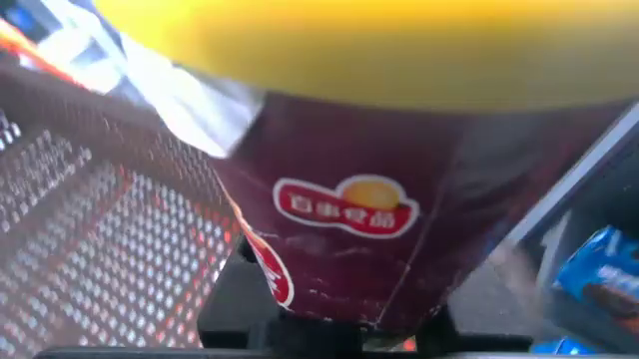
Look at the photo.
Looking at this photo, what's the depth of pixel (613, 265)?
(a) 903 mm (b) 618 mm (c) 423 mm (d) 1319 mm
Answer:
c
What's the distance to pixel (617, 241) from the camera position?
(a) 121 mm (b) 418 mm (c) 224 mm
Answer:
b
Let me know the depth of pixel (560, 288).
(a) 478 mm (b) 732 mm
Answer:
a
